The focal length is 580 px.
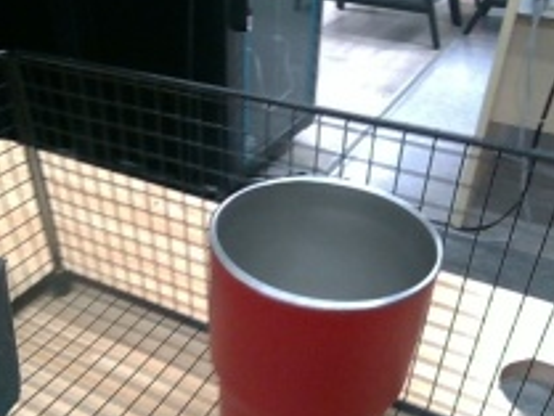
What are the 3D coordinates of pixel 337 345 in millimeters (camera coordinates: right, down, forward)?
(20, 45, 185)

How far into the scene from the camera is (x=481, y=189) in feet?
5.800

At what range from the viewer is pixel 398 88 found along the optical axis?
2.630 metres

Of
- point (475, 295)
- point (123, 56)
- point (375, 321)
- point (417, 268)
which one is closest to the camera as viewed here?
point (375, 321)

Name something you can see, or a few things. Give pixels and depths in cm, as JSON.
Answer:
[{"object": "cup", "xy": [324, 332], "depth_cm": 18.2}]

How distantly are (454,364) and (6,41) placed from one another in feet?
4.329

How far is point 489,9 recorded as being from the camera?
143.60 inches

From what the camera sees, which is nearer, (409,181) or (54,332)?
(54,332)

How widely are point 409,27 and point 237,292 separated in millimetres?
3565

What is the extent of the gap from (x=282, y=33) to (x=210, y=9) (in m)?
0.474

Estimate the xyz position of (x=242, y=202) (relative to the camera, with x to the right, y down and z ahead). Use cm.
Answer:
(-1.4, -0.2, 23.5)

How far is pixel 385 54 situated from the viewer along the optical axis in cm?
305.6

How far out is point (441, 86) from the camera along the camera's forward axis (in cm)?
266.2

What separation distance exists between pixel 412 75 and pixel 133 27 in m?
1.723

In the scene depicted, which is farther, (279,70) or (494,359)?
(279,70)

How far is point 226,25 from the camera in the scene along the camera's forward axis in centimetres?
139.1

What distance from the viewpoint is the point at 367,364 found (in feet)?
0.632

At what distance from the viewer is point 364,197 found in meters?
0.243
